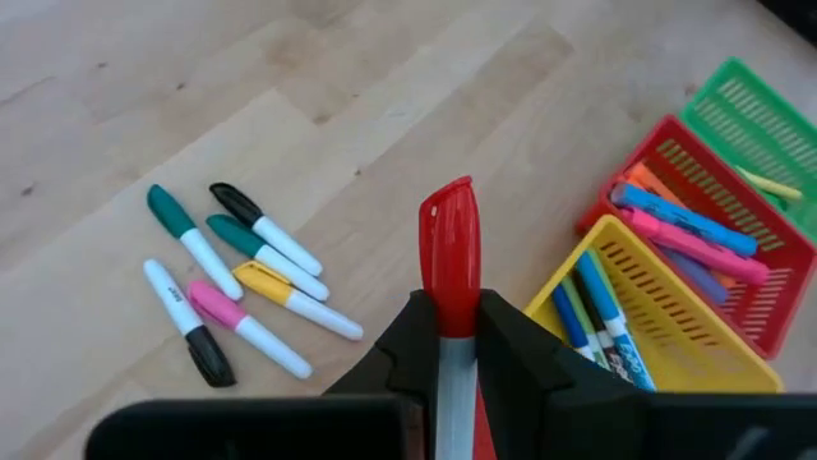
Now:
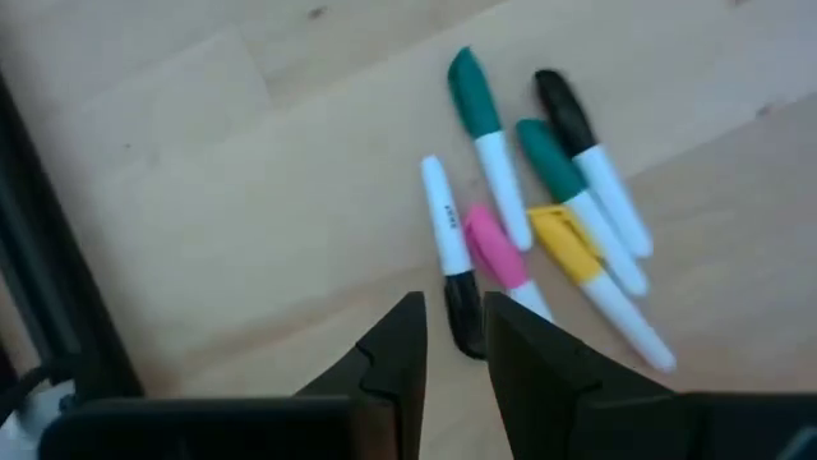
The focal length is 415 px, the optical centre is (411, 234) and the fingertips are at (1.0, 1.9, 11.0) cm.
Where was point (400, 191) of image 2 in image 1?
[129, 291]
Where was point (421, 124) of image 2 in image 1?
[136, 241]
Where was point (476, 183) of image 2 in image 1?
[193, 267]
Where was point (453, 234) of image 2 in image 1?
[180, 305]
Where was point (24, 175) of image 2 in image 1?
out of view
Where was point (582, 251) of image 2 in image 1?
[277, 283]
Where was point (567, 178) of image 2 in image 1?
[251, 242]
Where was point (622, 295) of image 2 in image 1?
[312, 301]
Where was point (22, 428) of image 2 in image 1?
out of view
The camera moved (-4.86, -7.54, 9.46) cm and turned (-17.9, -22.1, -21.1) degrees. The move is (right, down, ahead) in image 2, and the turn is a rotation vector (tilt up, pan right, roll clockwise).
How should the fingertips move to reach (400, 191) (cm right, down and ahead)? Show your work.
Match in image 1: (129, 291)
Lens distortion: small
Without the rotation = (129, 291) rotated by (17.9, 22.1, 21.1) degrees = (335, 97)
Disparity in y = 97 - 191 = -94 px
Pixels from centre = 97 - 234 = -137 px
Depth = (focal length × move down - pixels from centre × move ahead) / disparity = (415 × (-7.54) - (-137) × 9.46) / (-94) = (-3129.1 - (-1296.02)) / (-94) = -1833.08 / (-94) = 19.5 cm
Right of the camera = (x - centre x) × depth / focal length = (400 - 411) × 19.5 / 415 = -0.5 cm
Down from the camera = (y - centre y) × depth / focal length = (191 - 234) × 19.5 / 415 = -2.0 cm
From the fingertips = (right, down, depth) - fingertips = (-0.5, -2.0, 19.5) - (1.0, 1.9, 11.0) = (-1.5, -3.9, 8.5) cm
Between the fingers? no
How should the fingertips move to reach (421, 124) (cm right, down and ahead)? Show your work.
Match in image 1: (136, 241)
Lens distortion: small
Without the rotation = (136, 241) rotated by (17.9, 22.1, 21.1) degrees = (350, 52)
Disparity in y = 52 - 124 = -72 px
Pixels from centre = 52 - 234 = -182 px
Depth = (focal length × move down - pixels from centre × move ahead) / disparity = (415 × (-7.54) - (-182) × 9.46) / (-72) = (-3129.1 - (-1721.72)) / (-72) = -1407.38 / (-72) = 19.5 cm
Right of the camera = (x - centre x) × depth / focal length = (421 - 411) × 19.5 / 415 = 0.5 cm
Down from the camera = (y - centre y) × depth / focal length = (124 - 234) × 19.5 / 415 = -5.2 cm
From the fingertips = (right, down, depth) - fingertips = (0.5, -5.2, 19.5) - (1.0, 1.9, 11.0) = (-0.5, -7.1, 8.5) cm
Between the fingers? no
